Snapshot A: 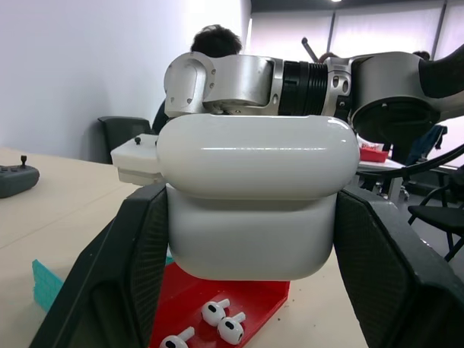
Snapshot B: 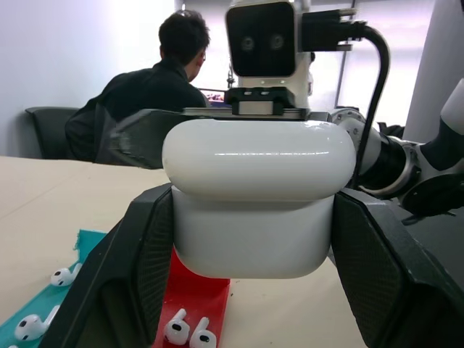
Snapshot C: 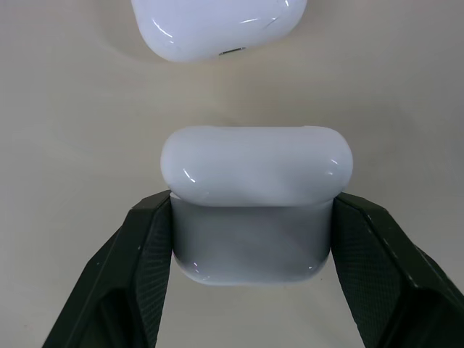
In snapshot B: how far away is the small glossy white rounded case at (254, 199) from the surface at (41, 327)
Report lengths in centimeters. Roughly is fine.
25cm
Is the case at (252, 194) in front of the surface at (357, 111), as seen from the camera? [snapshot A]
Yes
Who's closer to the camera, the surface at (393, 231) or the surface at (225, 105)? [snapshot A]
The surface at (393, 231)
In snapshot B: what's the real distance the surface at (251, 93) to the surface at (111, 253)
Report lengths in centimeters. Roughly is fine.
13cm
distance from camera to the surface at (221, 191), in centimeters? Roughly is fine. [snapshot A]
8cm
